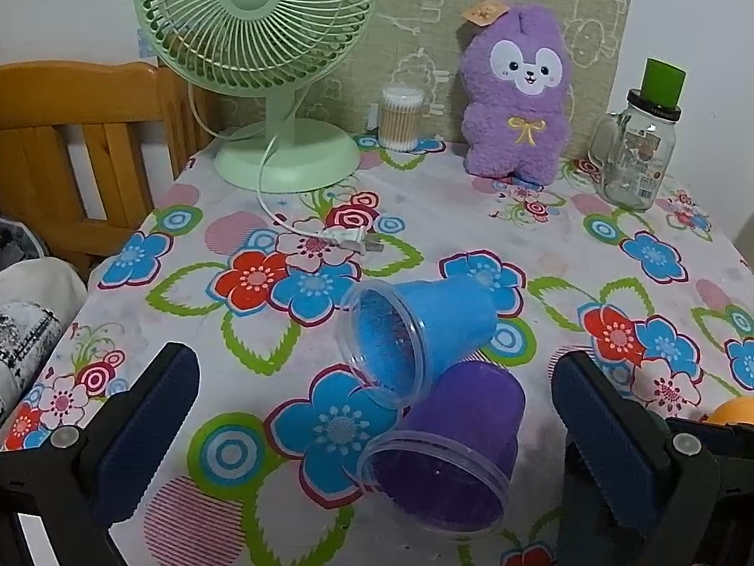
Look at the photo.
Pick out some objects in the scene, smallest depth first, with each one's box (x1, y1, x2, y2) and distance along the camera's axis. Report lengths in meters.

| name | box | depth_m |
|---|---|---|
| purple plastic cup | [358, 361, 526, 536] | 0.198 |
| blue plastic cup | [338, 276, 498, 407] | 0.261 |
| glass jar mug | [600, 90, 680, 211] | 0.433 |
| purple plush toy | [460, 5, 571, 185] | 0.453 |
| cotton swab container | [378, 85, 425, 152] | 0.517 |

